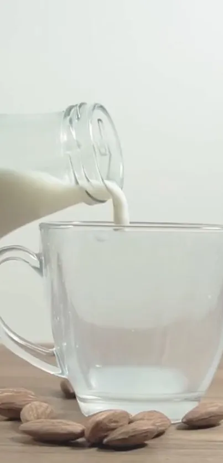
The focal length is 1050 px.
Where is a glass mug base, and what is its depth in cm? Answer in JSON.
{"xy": [140, 406], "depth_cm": 38.8}
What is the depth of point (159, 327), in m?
0.389
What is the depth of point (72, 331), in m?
0.398
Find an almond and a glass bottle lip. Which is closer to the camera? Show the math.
Almond: at (53, 430), depth ≈ 36.1 cm
Glass bottle lip: at (92, 145), depth ≈ 47.7 cm
Depths: 36.1 < 47.7
Closer to the camera: almond
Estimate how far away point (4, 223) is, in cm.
48.5
